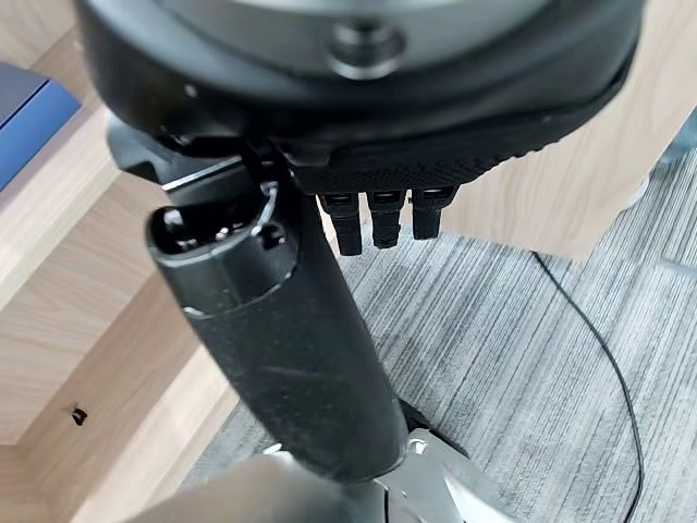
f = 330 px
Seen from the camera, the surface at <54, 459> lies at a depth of 23.3 inches.
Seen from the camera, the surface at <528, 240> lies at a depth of 21.2 inches.
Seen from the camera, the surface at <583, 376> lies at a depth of 19.9 inches.
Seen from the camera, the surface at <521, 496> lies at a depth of 18.4 inches.
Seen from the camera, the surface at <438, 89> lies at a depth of 1.9 inches.
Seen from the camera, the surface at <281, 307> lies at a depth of 2.8 inches.
